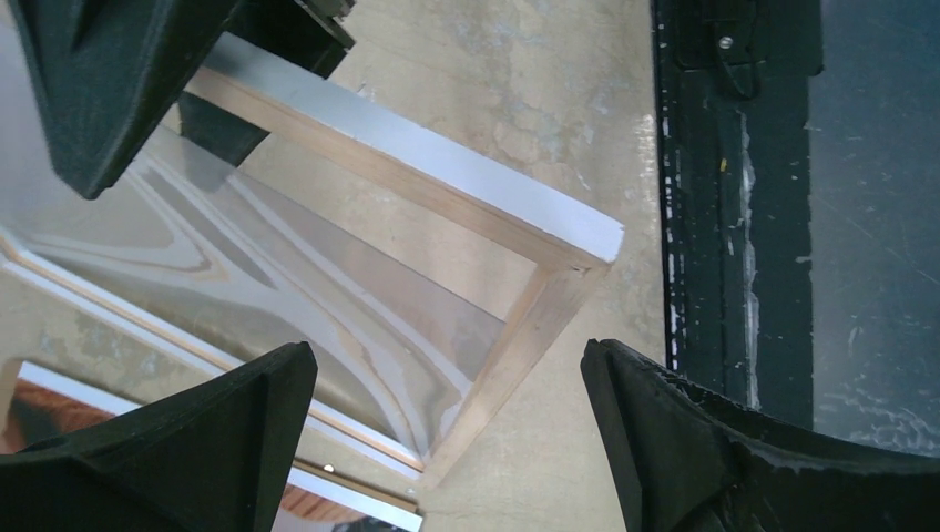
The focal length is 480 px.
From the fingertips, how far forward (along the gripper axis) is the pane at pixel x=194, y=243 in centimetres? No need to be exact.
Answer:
Roughly 22 cm
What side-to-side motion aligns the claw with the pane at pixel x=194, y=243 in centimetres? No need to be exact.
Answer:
Left: 24 cm
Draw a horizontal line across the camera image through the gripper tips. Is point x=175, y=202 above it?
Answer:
Yes
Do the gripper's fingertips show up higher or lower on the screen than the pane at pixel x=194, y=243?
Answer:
Lower
